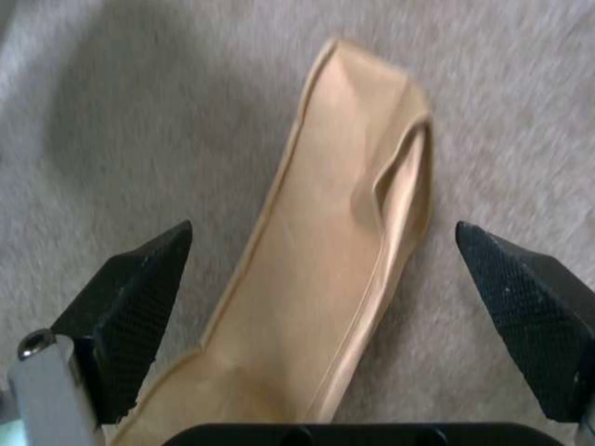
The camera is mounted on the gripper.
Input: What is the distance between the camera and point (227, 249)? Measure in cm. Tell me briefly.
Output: Maybe 22.5cm.
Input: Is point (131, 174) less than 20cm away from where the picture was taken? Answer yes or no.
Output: No
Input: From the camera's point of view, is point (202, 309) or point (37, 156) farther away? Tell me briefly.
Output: Farther: point (37, 156)
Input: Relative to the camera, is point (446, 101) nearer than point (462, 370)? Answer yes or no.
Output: No
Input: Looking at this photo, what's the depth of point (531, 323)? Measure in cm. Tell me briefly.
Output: Roughly 8.3cm.
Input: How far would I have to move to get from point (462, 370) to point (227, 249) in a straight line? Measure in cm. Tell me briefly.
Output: My estimate is 16.4cm.
